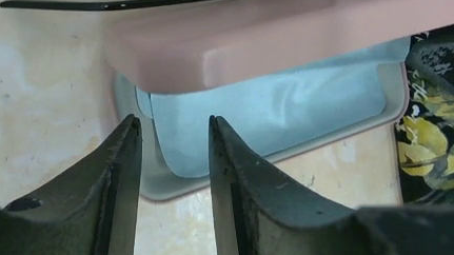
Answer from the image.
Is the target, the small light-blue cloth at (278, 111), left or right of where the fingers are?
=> right
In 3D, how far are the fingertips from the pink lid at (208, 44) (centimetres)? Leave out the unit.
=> 4.6
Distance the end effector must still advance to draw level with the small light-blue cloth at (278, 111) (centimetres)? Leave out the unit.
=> 4.0
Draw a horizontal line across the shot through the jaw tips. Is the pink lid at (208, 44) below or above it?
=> above
